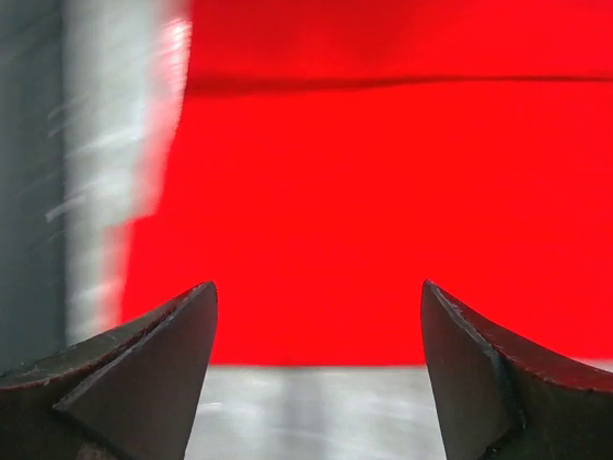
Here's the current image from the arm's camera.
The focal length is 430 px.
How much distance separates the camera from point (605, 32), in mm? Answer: 307 mm
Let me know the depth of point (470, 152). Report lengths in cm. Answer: 29.5 cm
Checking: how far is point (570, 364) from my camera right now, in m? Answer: 0.078 m
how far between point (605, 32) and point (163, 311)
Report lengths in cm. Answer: 36.3 cm
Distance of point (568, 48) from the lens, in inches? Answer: 12.0 in
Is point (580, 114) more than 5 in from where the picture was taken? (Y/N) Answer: Y
